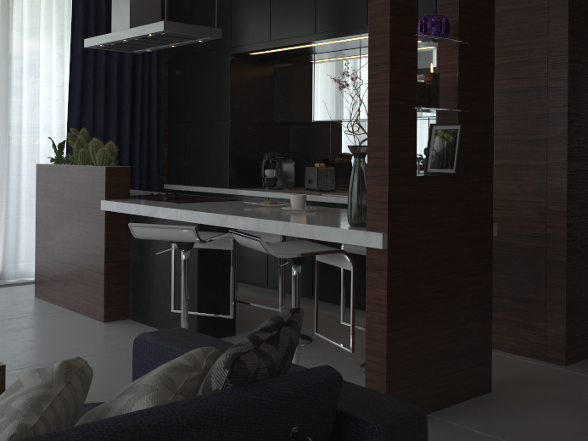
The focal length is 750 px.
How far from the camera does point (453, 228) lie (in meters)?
3.23

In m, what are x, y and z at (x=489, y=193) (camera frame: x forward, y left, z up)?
(3.40, -0.87, 0.12)

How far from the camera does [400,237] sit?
3.00 m

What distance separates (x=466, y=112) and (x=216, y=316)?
1889mm

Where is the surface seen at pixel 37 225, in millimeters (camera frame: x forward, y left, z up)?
(5335, 1843, -35)

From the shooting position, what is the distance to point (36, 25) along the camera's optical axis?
592 cm

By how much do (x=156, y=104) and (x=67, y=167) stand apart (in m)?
1.91

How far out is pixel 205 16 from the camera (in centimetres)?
626

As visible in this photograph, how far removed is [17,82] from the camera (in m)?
5.89

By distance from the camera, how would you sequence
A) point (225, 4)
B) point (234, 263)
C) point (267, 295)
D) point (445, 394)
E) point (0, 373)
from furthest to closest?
point (225, 4) → point (267, 295) → point (234, 263) → point (445, 394) → point (0, 373)

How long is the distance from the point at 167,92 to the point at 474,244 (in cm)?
413

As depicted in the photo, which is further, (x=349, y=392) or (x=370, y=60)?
(x=370, y=60)

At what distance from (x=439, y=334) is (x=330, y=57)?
10.5 feet

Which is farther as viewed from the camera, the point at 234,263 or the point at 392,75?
the point at 234,263

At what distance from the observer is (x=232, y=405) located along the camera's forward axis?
1.44m

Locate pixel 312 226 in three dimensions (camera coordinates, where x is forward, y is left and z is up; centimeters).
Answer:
(320, -8, -2)

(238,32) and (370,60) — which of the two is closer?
(370,60)

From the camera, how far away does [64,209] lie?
16.4ft

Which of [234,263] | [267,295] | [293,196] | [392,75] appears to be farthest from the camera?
[267,295]

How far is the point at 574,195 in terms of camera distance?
3.92 metres

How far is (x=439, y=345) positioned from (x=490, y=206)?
671 millimetres

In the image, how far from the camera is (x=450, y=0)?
3.19m

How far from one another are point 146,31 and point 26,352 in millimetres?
2032
